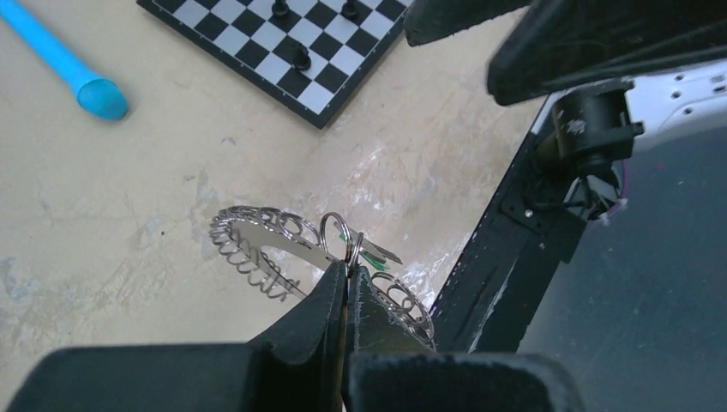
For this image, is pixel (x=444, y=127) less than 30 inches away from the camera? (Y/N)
Y

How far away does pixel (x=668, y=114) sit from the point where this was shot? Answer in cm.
The camera is 34.0 centimetres from pixel (x=668, y=114).

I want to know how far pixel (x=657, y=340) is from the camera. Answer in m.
Roughly 0.458 metres from the viewpoint.

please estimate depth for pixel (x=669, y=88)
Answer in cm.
That's 34.3 centimetres.

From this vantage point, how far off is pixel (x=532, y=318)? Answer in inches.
Close to 17.8 inches.

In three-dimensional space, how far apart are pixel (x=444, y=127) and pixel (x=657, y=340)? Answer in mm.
About 383 millimetres.

